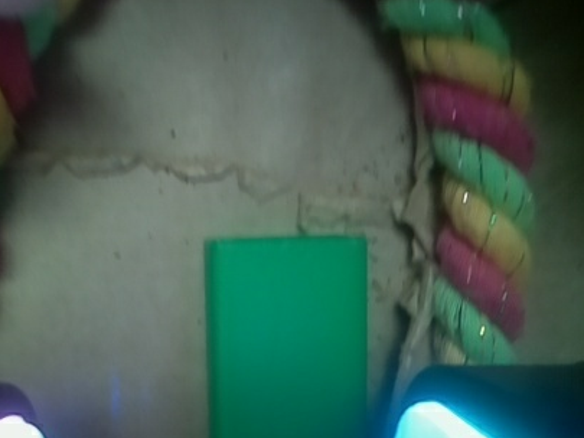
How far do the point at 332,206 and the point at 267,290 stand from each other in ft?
0.08

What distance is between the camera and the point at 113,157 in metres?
0.09

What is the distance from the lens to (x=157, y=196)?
0.10 metres

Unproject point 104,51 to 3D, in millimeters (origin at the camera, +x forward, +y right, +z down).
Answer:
(95, -38, -35)

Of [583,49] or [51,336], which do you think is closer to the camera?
[51,336]

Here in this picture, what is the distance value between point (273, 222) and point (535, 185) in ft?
0.20

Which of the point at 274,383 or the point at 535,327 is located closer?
the point at 274,383

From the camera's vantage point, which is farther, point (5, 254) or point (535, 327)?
point (535, 327)

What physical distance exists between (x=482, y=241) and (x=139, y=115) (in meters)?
0.07

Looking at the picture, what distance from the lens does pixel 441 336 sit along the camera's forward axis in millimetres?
102

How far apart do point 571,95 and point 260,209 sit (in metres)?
0.08

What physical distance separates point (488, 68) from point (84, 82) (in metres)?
0.08

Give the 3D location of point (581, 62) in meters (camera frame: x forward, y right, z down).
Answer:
(0.119, 0.067, -0.036)

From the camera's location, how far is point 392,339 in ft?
0.35

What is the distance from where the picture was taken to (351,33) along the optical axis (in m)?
0.11

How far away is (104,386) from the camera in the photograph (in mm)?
91

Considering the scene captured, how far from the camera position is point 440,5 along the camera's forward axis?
0.307ft

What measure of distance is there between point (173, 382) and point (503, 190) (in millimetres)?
75

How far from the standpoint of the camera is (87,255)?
3.63 inches

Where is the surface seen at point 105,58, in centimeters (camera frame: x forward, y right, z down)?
(9.5, -3.8, -3.4)

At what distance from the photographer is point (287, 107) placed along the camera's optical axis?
0.10 meters
